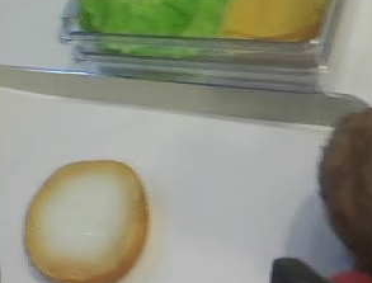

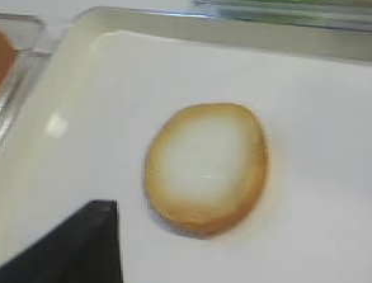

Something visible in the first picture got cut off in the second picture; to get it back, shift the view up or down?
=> Up
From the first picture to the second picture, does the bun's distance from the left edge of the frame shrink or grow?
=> Grow
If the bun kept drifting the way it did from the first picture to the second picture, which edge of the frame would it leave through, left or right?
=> Right
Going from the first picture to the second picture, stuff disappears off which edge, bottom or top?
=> Top
